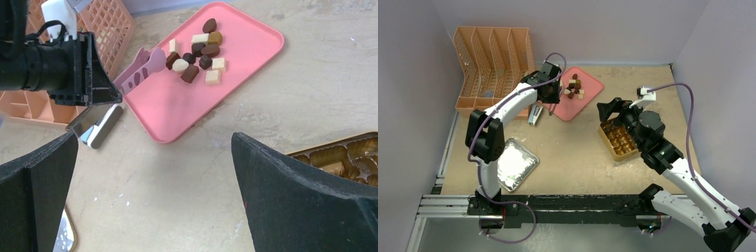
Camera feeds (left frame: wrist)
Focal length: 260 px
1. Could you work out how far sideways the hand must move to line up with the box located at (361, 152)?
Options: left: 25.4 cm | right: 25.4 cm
right: 25.4 cm
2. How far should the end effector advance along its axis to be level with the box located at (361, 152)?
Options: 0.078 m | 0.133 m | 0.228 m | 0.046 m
0.078 m
